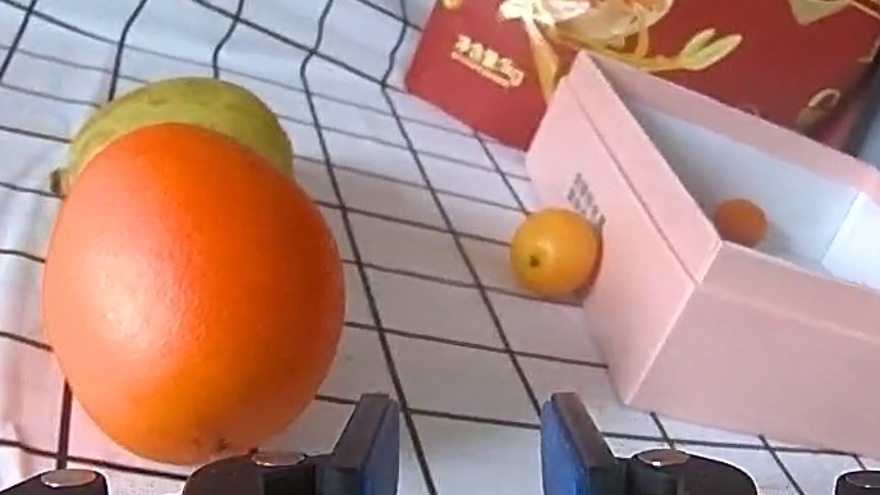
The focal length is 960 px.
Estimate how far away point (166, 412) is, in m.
0.19
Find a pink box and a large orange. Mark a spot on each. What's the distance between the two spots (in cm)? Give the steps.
Pink box: pixel (861, 330), depth ≈ 32.0 cm
Large orange: pixel (193, 296), depth ≈ 18.9 cm
Offset in the image plane ≈ 20.0 cm
Depth offset = 32.0 - 18.9 = 13.1 cm
Distance = sqrt(offset in the image plane^2 + depth offset^2) = sqrt(20.0^2 + 13.1^2) = 23.9 cm
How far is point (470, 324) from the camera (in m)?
0.33
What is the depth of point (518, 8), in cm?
49.7
